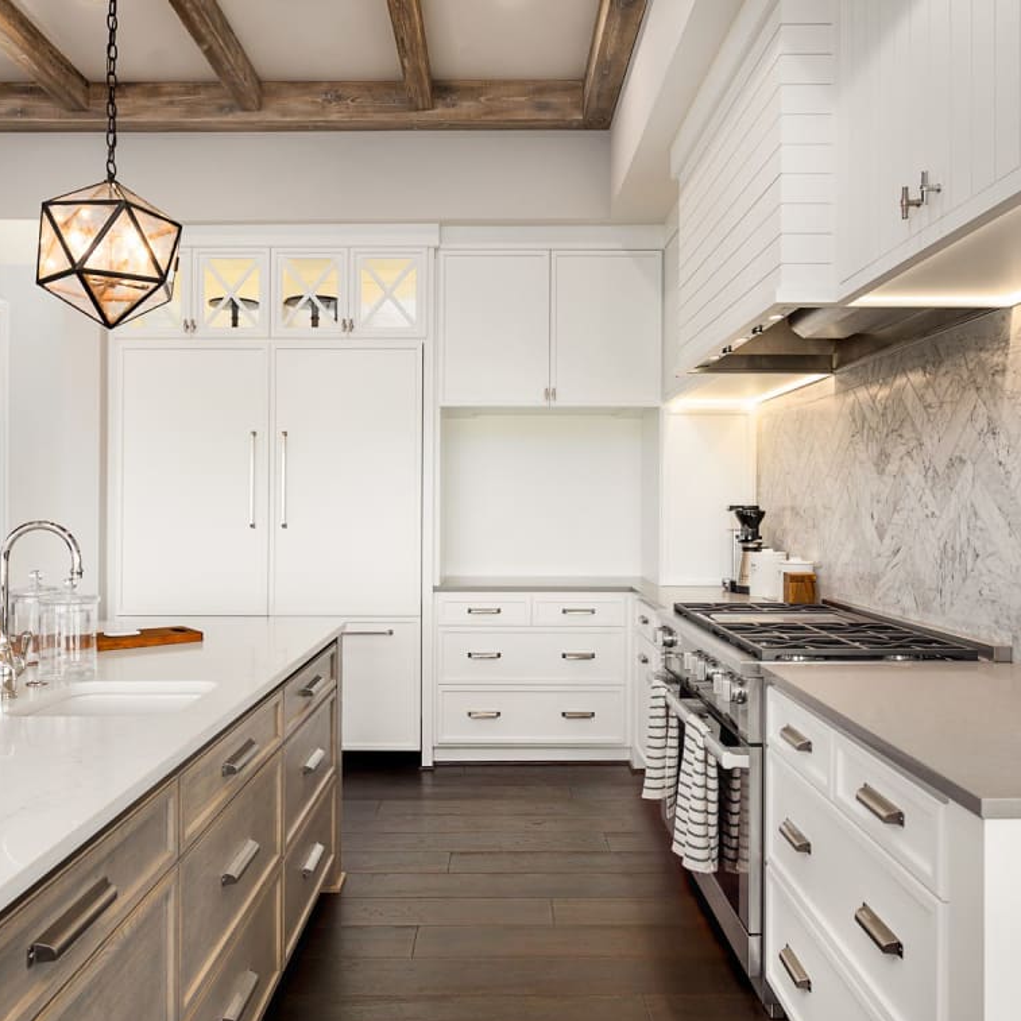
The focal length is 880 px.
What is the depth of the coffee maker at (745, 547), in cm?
385.4
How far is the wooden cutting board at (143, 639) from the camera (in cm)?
245.5
